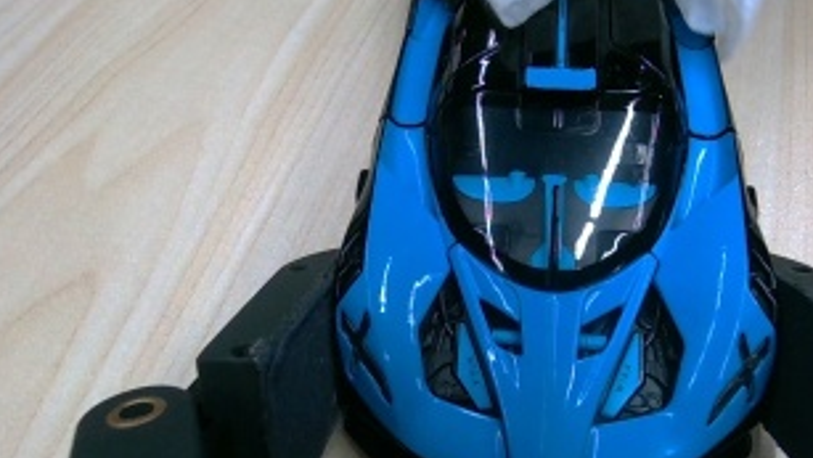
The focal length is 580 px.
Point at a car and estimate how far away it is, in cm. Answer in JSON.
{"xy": [554, 274], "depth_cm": 7.7}
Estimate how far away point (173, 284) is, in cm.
11.4
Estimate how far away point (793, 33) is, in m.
0.149
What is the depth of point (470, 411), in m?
0.073
